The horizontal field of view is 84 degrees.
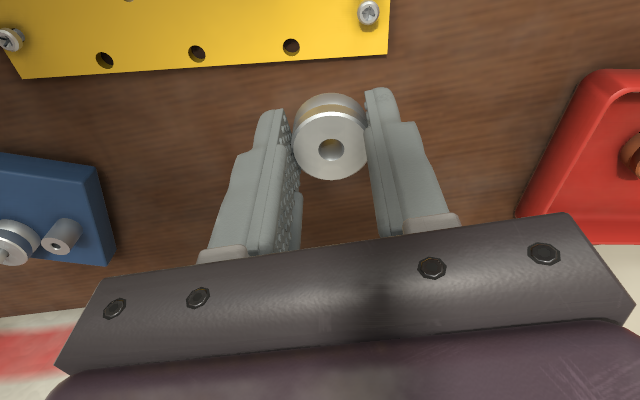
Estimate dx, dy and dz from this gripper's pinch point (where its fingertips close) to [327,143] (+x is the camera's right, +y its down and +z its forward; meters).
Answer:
(-0.001, 0.006, 0.002)

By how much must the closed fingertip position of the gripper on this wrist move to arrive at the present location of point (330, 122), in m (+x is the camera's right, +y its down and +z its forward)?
(0.000, 0.001, -0.018)

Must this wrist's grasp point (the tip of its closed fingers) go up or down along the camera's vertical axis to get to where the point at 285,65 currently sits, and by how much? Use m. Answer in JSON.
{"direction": "up", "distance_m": 0.048}

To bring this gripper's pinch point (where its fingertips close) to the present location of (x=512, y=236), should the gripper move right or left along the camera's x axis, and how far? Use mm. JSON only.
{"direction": "right", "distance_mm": 29}

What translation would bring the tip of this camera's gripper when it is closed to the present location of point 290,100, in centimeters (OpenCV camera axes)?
(-2.2, -3.1, 6.9)

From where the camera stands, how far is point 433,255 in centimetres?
6.3

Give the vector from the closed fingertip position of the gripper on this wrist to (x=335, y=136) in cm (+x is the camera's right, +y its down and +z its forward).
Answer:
(0.2, 0.6, -1.4)

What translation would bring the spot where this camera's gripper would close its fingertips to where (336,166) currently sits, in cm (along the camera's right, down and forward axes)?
(0.2, 1.6, -0.4)

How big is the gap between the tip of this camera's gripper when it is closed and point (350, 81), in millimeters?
75

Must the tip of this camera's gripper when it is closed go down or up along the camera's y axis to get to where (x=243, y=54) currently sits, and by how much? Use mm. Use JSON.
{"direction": "up", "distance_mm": 50}

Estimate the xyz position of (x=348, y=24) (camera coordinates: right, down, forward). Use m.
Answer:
(0.015, -0.091, 0.186)

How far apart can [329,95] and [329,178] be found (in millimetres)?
34

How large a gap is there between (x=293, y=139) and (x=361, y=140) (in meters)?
0.026

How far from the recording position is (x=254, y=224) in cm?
9.5

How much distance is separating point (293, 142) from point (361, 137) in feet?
0.087

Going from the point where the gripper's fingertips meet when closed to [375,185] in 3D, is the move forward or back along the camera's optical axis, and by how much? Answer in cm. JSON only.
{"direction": "back", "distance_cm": 5.4}

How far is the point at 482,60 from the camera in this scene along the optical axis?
204 millimetres

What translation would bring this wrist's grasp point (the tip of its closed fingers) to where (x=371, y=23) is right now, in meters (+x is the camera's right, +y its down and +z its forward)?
(0.021, -0.057, 0.026)

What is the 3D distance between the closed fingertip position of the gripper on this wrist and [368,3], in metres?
0.069

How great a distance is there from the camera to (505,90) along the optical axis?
8.48 inches
